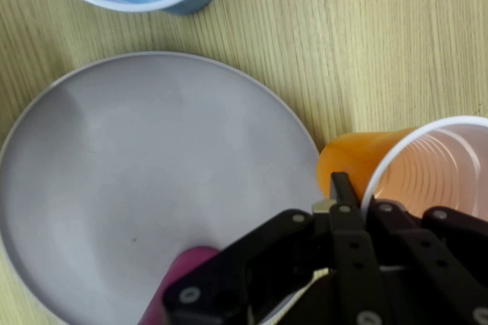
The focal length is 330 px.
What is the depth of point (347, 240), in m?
0.10
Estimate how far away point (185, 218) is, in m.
0.29
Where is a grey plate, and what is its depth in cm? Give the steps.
Position in the image: (143, 136)
Edges: (11, 258), (266, 88)
Apparent size = sqrt((266 - 11)^2 + (258 - 88)^2) = 306 px
Real size ≈ 25.2 cm
Depth = focal length * real size / apparent size = 330 * 25.2 / 306 = 27.2 cm
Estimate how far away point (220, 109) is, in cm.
27.0
